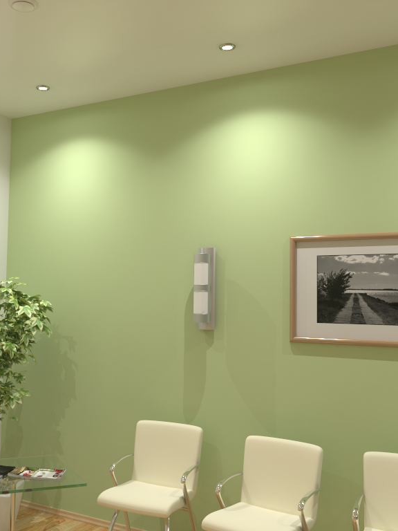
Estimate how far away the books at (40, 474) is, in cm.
388.6
